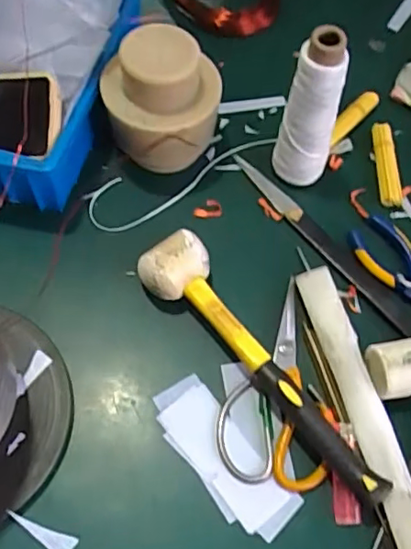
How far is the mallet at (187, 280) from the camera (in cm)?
50.5
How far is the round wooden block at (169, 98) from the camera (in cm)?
57.3
